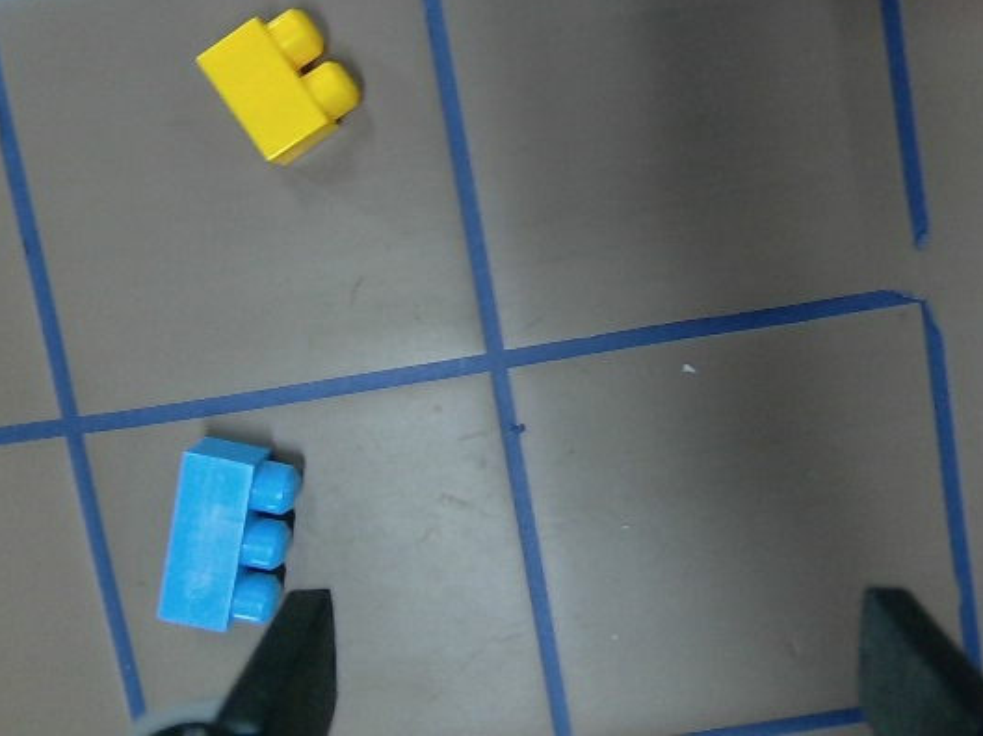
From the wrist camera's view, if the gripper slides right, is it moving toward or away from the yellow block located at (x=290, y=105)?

away from

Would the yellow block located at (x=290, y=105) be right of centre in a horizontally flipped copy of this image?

yes

